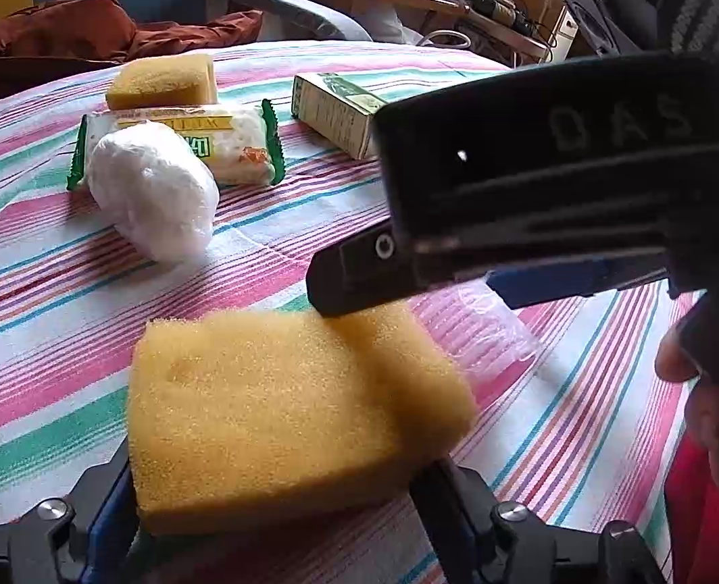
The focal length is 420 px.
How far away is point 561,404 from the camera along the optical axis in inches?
6.37

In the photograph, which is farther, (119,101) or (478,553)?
(119,101)

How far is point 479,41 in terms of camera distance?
1.484 metres

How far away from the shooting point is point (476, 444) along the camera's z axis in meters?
0.139

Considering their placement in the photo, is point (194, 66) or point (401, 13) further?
point (401, 13)

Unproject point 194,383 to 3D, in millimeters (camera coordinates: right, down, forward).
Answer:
(-38, 21, 89)

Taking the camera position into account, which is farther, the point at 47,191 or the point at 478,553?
the point at 47,191

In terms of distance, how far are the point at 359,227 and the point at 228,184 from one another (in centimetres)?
6.8

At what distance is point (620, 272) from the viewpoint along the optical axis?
11.0cm

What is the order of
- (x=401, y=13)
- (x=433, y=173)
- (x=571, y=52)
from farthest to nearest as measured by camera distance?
(x=571, y=52) → (x=401, y=13) → (x=433, y=173)

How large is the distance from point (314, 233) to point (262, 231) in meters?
0.024

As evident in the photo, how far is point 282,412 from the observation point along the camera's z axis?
0.087 metres

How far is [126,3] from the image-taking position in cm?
57.4

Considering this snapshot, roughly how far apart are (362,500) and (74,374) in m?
0.100

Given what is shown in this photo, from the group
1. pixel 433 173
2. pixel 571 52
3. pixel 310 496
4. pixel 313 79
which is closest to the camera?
pixel 433 173

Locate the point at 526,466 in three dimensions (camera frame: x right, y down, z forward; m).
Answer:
(0.065, 0.063, 0.138)

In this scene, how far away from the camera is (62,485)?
8.8 centimetres

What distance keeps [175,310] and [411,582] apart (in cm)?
12.3

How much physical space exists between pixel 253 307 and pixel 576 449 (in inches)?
5.70

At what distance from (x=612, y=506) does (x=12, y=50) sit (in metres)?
0.577

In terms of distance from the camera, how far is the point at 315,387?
9.3cm

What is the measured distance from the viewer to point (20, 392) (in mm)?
100

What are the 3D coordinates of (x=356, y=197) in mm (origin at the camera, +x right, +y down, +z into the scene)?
(-1, -49, 215)
